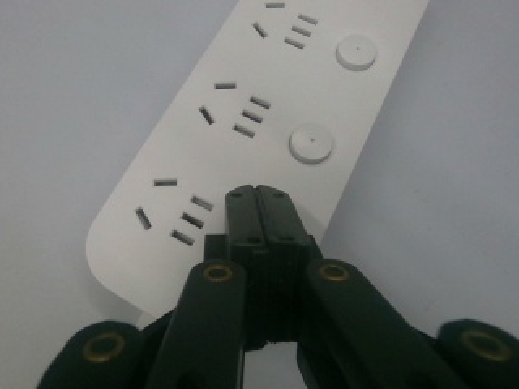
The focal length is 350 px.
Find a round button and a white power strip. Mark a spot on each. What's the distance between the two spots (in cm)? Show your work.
Round button: pixel (357, 49), depth ≈ 12.8 cm
White power strip: pixel (266, 123), depth ≈ 12.1 cm
Gap across the image ≈ 4.5 cm
Depth gap = 12.8 − 12.1 = 0.7 cm
Straight-line distance = √(gap across the image² + depth gap²) = √(4.5² + 0.7²) = 4.6 cm
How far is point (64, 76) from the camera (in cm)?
16.6
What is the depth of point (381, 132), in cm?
15.4
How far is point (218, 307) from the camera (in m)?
0.061
